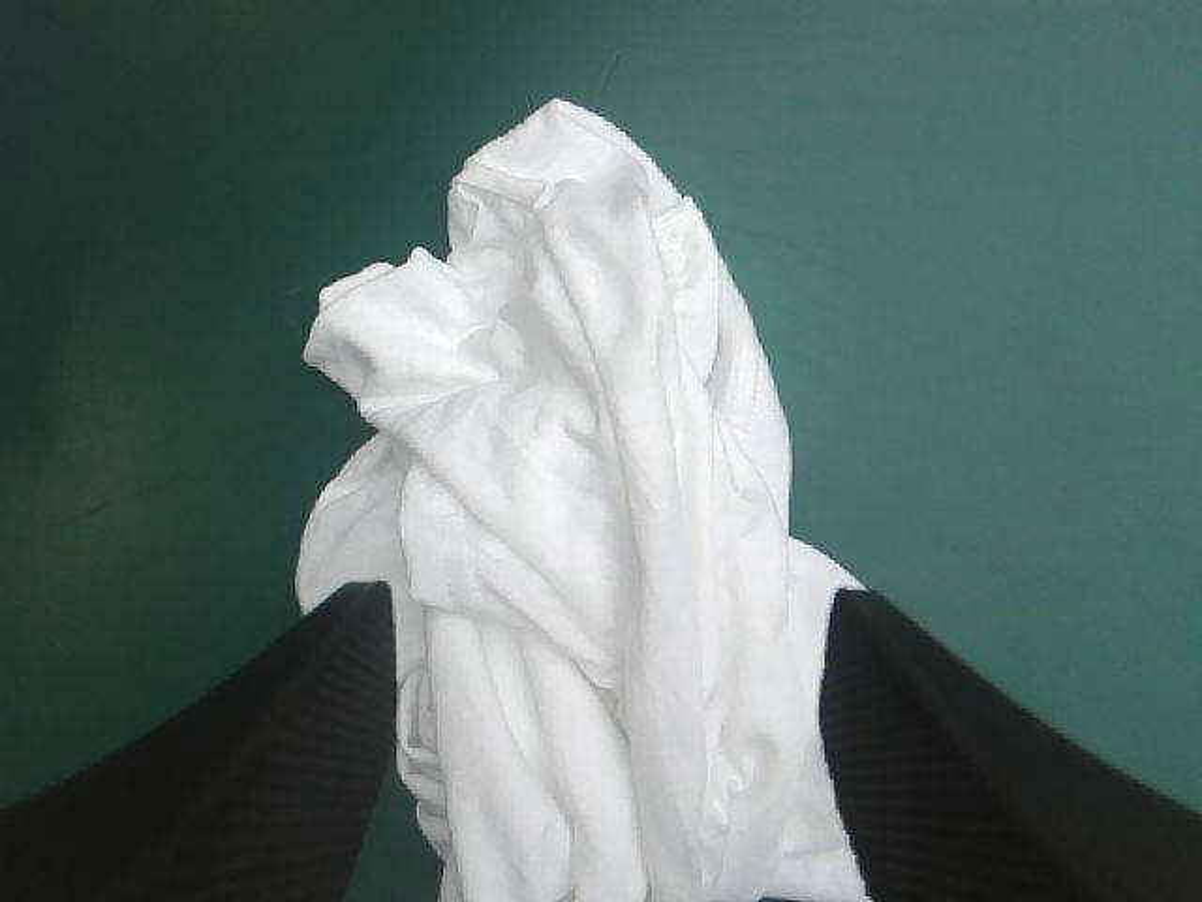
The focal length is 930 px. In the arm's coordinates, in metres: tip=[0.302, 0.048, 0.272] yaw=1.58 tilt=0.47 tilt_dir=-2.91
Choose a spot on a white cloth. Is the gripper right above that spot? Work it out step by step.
White cloth: at (566, 497)
Where the gripper would land: (645, 586)
Gap right in the image ≈ -0.021 m
Gap up in the image ≈ 0.020 m
Image right, in the arm's axes = (cos(yaw), sin(yaw)) = (cos(1.58), sin(1.58)) = (-0.009, 1.000)
Image up, in the arm's axes = (-sin(yaw), cos(yaw)) = (-1.000, -0.009)
Move = gap right × image right + gap up × image up = -0.021 × (-0.009, 1.000) + 0.020 × (-1.000, -0.009) = (-0.020, -0.021) m
Goal = tip + move = (0.302, 0.048) + (-0.020, -0.021) = (0.282, 0.027) m
Distance to move = √((-0.020)² + (-0.021)²) = 0.029 m
Lined up (within 0.02 m)? 0.029 ≥ 0.02, so no
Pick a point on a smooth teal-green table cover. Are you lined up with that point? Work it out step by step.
Smooth teal-green table cover: at (949, 192)
Where the gripper would land: (645, 586)
Gap right in the image ≈ 0.093 m
Gap up in the image ≈ 0.124 m
Image right, in the arm's axes = (cos(yaw), sin(yaw)) = (cos(1.58), sin(1.58)) = (-0.009, 1.000)
Image up, in the arm's axes = (-sin(yaw), cos(yaw)) = (-1.000, -0.009)
Move = gap right × image right + gap up × image up = 0.093 × (-0.009, 1.000) + 0.124 × (-1.000, -0.009) = (-0.125, 0.092) m
Goal = tip + move = (0.302, 0.048) + (-0.125, 0.092) = (0.177, 0.140) m
Distance to move = √((-0.125)² + 0.092²) = 0.155 m
Lined up (within 0.02 m)? 0.155 ≥ 0.02, so no
